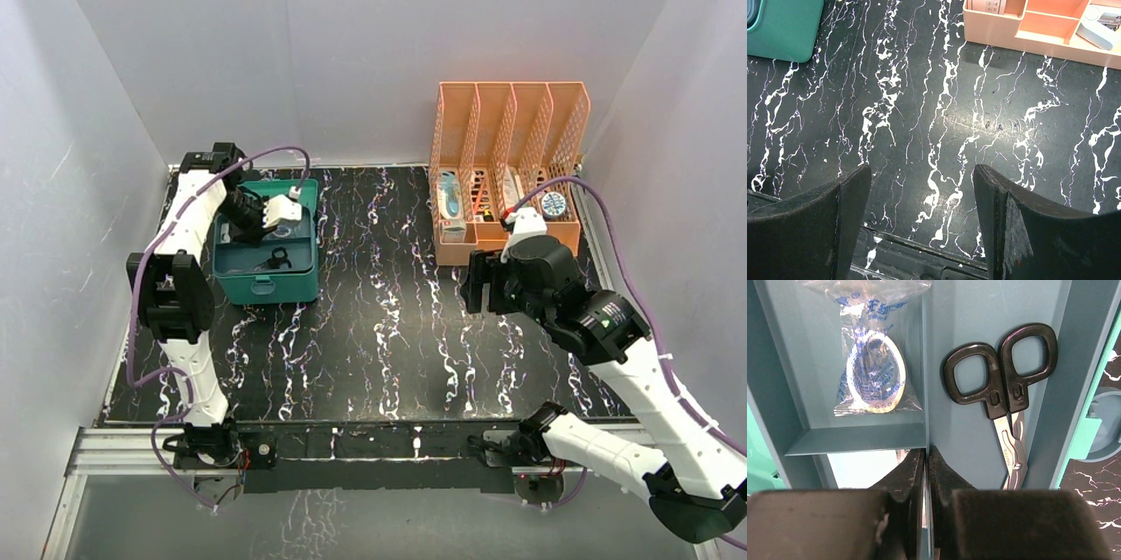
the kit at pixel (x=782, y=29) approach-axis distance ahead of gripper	29.6 cm
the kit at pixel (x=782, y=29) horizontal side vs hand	left
